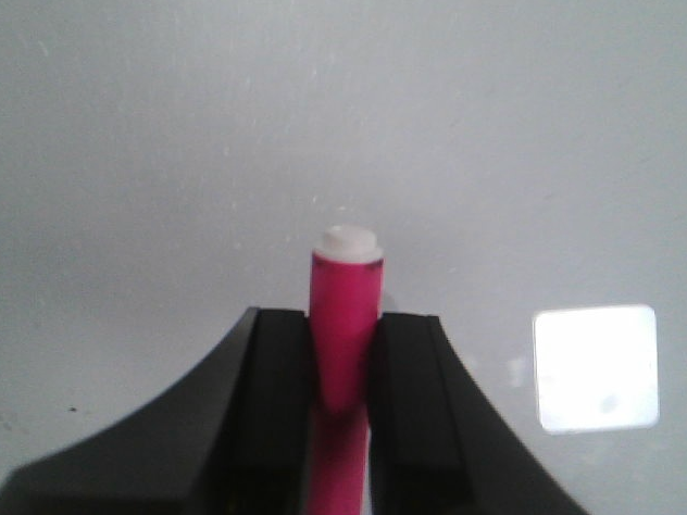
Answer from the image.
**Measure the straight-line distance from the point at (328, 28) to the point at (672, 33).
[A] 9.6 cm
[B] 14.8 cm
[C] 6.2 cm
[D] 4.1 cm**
A

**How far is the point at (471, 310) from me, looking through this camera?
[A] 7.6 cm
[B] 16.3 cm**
B

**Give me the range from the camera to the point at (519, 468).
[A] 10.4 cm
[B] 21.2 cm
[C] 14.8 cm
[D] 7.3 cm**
D

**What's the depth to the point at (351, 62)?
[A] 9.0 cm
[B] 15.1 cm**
B

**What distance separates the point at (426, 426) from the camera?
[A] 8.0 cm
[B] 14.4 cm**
A

